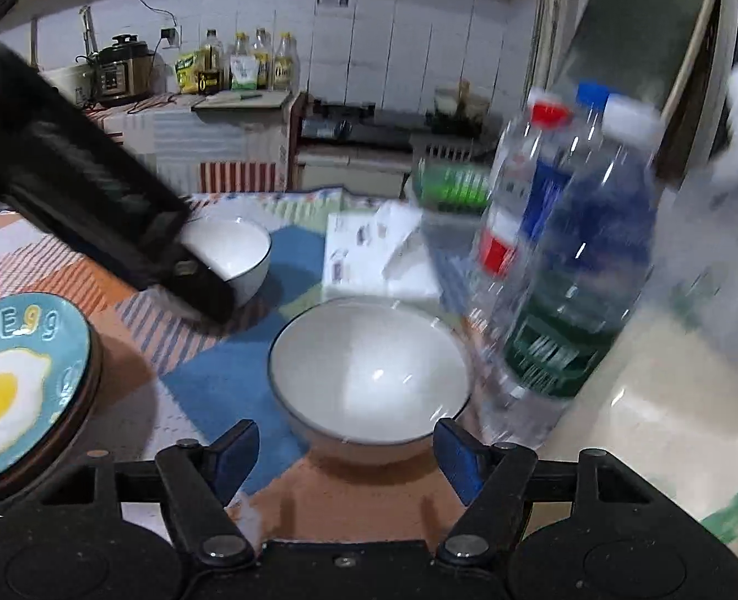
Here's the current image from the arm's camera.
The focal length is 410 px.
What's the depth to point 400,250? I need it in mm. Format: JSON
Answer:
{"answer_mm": 331}
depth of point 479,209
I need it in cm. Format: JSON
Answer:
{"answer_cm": 43.3}
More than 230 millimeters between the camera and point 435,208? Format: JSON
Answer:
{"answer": true}
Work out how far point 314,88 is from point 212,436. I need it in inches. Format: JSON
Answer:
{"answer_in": 60.4}
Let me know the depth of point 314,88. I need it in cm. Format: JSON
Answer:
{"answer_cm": 146.8}
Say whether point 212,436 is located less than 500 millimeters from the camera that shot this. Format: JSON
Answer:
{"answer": true}
